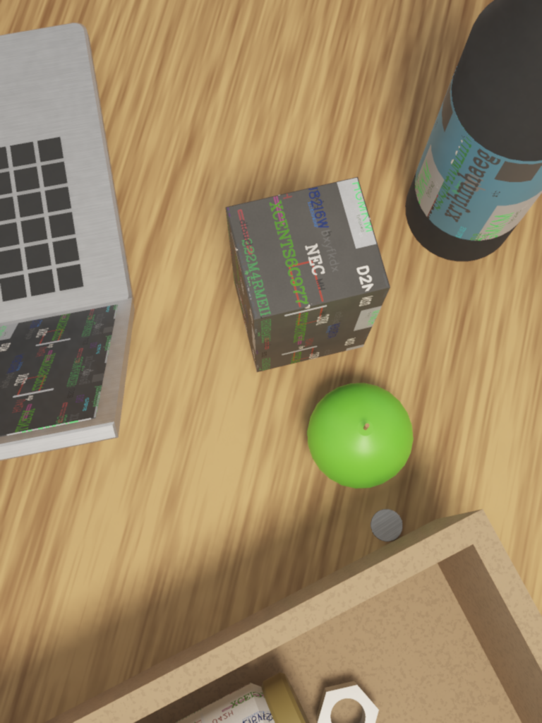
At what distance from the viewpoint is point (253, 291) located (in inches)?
17.11

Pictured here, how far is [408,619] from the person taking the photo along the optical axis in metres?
0.518

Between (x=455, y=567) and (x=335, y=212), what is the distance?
0.213 meters

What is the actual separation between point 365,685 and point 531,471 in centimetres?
17.2

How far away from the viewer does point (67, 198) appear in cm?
57.0

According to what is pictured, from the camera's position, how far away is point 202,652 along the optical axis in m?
0.420

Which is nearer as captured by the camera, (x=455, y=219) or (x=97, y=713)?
(x=97, y=713)

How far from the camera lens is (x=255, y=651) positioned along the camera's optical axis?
1.320ft

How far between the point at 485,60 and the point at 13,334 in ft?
1.037

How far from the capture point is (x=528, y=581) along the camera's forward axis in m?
0.527

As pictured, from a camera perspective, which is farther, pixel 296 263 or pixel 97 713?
pixel 296 263

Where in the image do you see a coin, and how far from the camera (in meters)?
(386, 524), 0.532 meters

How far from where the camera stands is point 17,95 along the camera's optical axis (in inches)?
23.18

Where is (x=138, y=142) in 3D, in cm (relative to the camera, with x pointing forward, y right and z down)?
(59.4, -9.4, -15.5)

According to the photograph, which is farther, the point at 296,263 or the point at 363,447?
the point at 363,447

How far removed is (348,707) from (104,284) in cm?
30.9

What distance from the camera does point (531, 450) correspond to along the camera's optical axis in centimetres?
54.5

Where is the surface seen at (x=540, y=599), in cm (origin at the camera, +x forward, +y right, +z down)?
(52.4, 16.9, 14.9)
